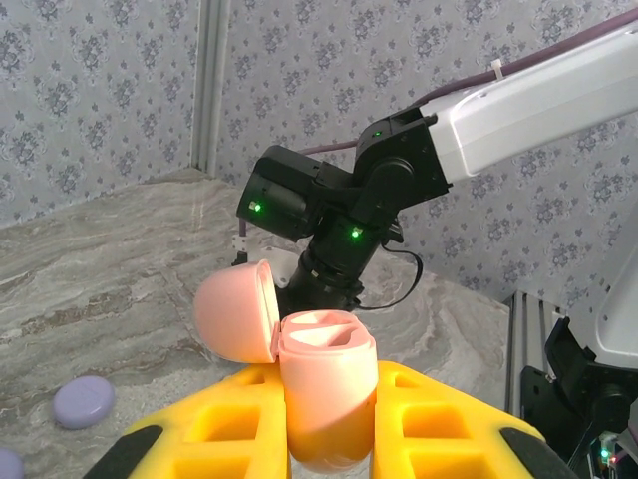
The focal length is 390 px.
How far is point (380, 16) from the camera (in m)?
0.660
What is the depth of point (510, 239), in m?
0.704
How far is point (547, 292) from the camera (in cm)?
71.1
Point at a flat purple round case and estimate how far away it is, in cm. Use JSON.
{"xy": [84, 401], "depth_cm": 35.0}
